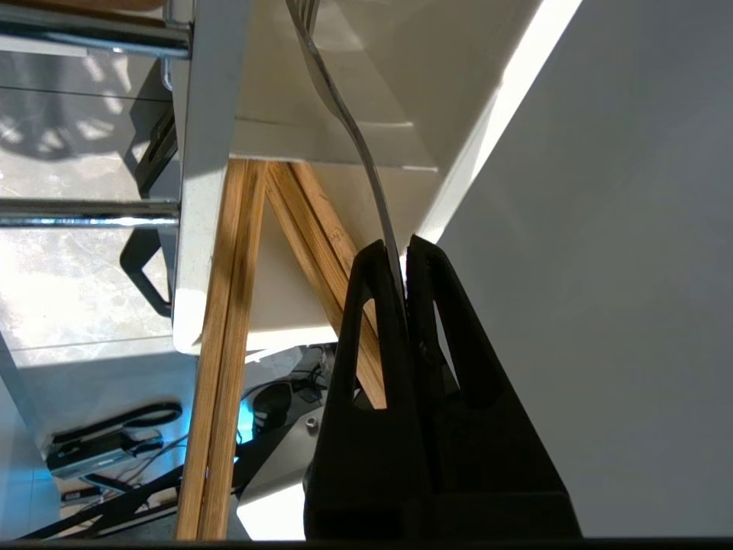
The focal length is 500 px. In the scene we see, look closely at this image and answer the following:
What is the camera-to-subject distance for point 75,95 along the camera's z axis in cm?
69.5

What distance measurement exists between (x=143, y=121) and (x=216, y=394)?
71.3cm

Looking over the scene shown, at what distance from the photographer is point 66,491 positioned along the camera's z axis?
1.469 meters

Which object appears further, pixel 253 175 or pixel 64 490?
pixel 64 490

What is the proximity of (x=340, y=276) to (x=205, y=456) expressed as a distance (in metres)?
0.079

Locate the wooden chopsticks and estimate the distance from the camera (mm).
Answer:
[229, 305], 170 mm

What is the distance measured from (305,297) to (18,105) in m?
0.717

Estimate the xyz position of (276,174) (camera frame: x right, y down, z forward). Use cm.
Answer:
(-3.8, -4.2, 20.8)

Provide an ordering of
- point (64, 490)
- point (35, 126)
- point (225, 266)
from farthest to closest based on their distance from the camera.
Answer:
point (64, 490) → point (35, 126) → point (225, 266)

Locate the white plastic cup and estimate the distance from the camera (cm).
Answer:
[206,190], 12.3 cm

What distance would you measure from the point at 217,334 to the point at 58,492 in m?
1.669

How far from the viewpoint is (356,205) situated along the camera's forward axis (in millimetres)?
190

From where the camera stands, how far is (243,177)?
19.0 centimetres

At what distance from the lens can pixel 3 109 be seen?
681 millimetres

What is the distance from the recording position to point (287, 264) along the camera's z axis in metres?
0.198

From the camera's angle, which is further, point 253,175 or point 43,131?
point 43,131

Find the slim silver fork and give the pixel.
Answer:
[343,115]

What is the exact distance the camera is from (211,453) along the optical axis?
0.157 meters

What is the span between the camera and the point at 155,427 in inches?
56.21

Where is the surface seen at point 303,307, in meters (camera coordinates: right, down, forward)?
(-0.025, 0.012, 0.190)
